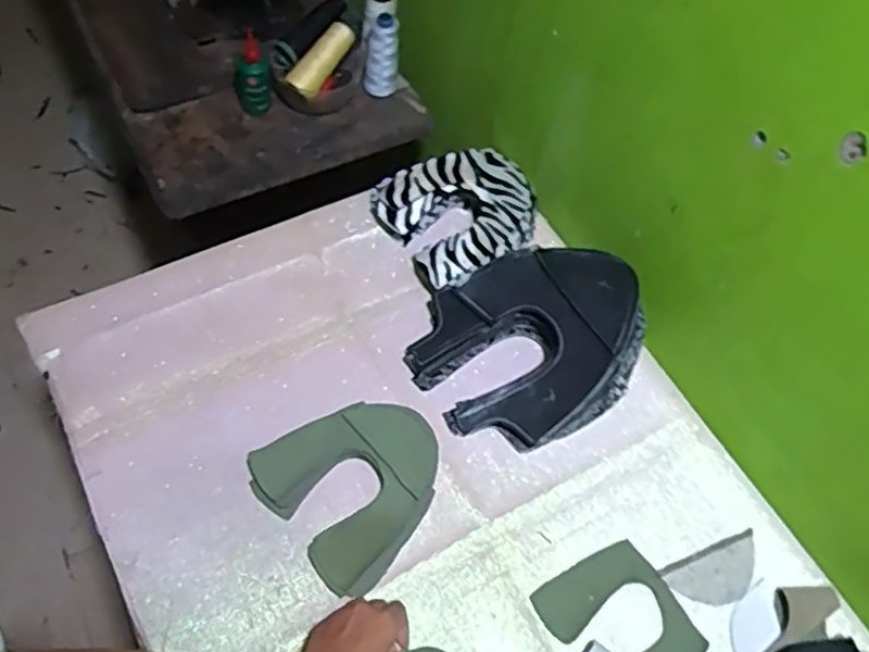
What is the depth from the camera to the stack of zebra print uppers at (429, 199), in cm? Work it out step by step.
Opposite edges: (392, 238), (520, 168)
Physical span across the view: about 17.2 cm
Apparent span = sqrt((520 - 392)^2 + (238 - 168)^2) = 146 px
Focal length: about 700 px
Depth = focal length * physical span / apparent span = 700 * 17.2 / 146 = 82.5 cm
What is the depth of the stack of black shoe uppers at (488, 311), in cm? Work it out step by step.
Opposite edges: (406, 348), (642, 348)
Physical span across the view: about 24.9 cm
Apparent span = 642 - 406 = 236 px
Depth = focal length * physical span / apparent span = 700 * 24.9 / 236 = 73.9 cm
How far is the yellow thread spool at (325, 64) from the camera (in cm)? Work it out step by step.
Opposite edges: (353, 28), (297, 90)
Physical span across the view: about 11.1 cm
Apparent span = sqrt((353 - 297)^2 + (90 - 28)^2) = 84 px
Depth = focal length * physical span / apparent span = 700 * 11.1 / 84 = 92.5 cm
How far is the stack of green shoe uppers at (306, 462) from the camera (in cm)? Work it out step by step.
Opposite edges: (258, 448), (370, 590)
Physical span across the view: about 17.8 cm
Apparent span = sqrt((370 - 258)^2 + (590 - 448)^2) = 181 px
Depth = focal length * physical span / apparent span = 700 * 17.8 / 181 = 68.8 cm
